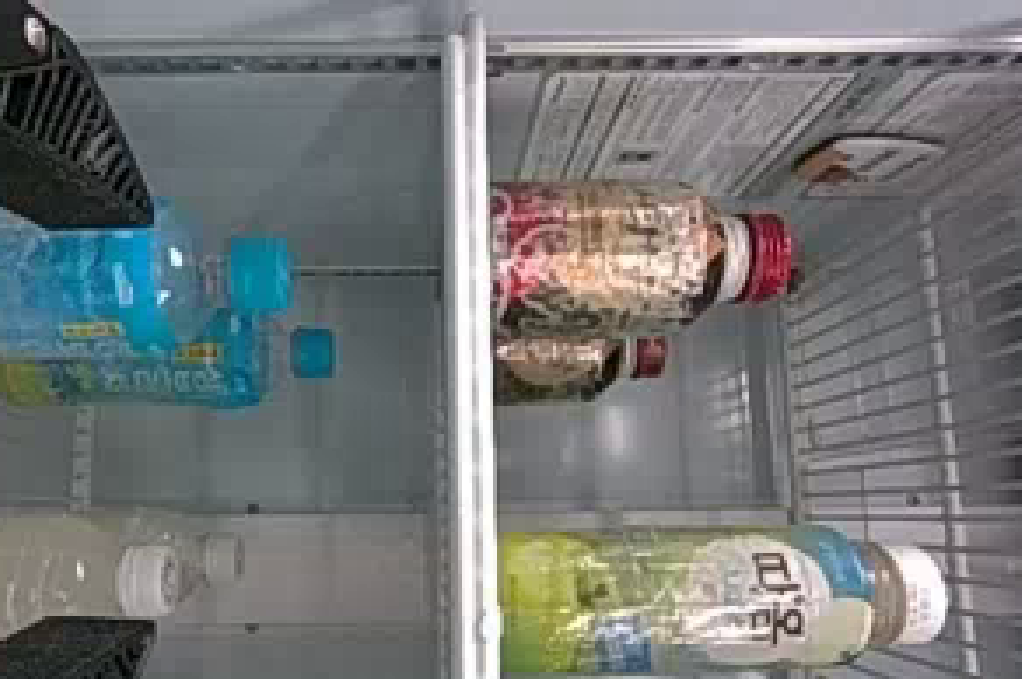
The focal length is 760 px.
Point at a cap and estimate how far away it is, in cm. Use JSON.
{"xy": [260, 260], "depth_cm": 30.2}
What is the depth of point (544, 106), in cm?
36.5
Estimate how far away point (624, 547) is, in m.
0.289
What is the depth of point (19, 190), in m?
0.158
